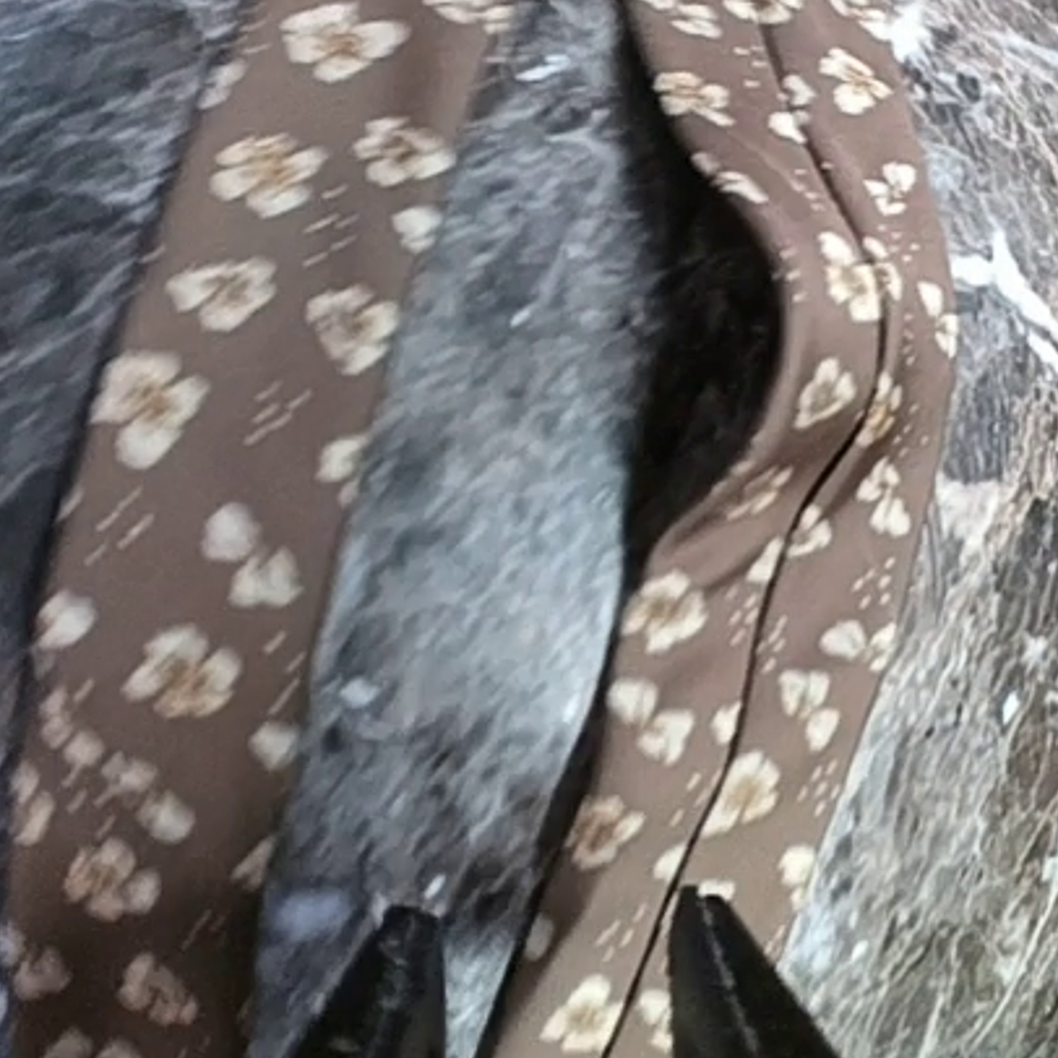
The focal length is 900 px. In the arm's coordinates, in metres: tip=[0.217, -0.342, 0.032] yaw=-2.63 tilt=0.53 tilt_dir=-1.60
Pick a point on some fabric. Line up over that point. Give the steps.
Fabric: at (214, 486)
Going straight down, the gripper lands at: (516, 875)
Error right in the image ≈ -0.036 m
Error up in the image ≈ 0.052 m
Image right, in the arm's axes = (cos(yaw), sin(yaw)) = (cos(-2.63), sin(-2.63)) = (-0.872, -0.490)
Image up, in the arm's axes = (-sin(yaw), cos(yaw)) = (0.490, -0.872)
Move = error right · image right + error up · image up = -0.036 · (-0.872, -0.490) + 0.052 · (0.490, -0.872) = (0.057, -0.028) m
New position = tip + move = (0.217, -0.342) + (0.057, -0.028) = (0.274, -0.370) m
Distance to move = √(0.057² + (-0.028)²) = 0.064 m
Lined up to begin with (within 0.02 m)? 0.064 ≥ 0.02, so no
